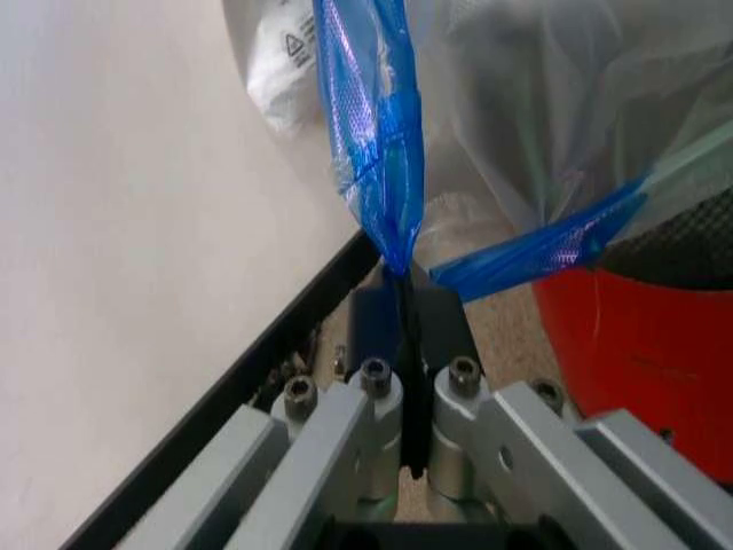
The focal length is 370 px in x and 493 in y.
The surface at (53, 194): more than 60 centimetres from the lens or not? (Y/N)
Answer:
N
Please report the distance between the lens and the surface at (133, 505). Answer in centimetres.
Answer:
49.9 centimetres
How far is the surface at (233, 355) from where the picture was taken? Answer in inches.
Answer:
19.8 inches
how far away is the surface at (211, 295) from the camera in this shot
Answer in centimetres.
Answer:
46.5 centimetres
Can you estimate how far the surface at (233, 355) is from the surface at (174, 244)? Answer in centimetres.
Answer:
13.8 centimetres
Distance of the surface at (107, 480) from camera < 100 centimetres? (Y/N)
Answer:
Y
